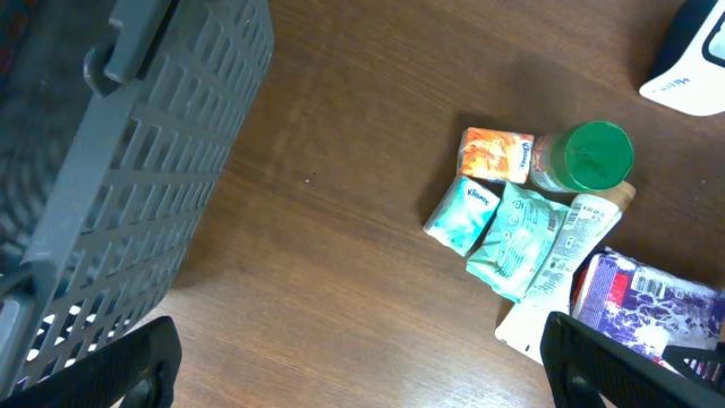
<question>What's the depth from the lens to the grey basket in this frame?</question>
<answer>0.207 meters</answer>
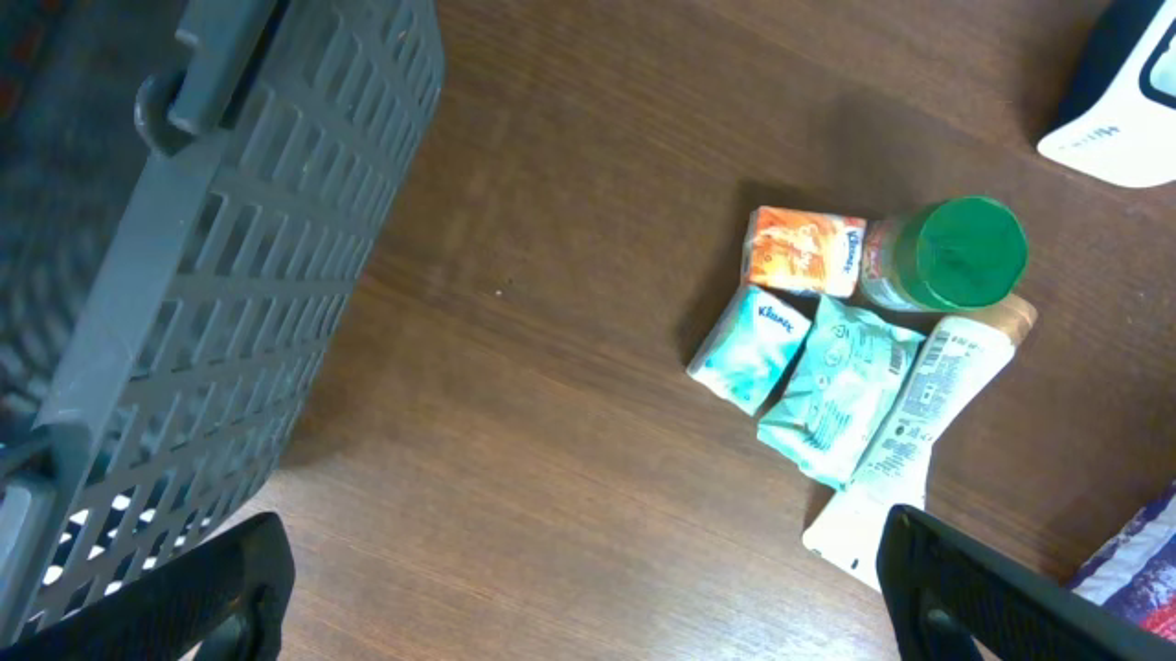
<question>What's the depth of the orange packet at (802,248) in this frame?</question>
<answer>0.397 meters</answer>
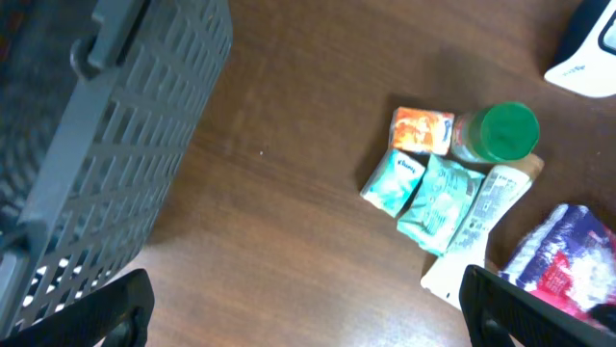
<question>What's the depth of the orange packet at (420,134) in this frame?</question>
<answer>0.396 meters</answer>
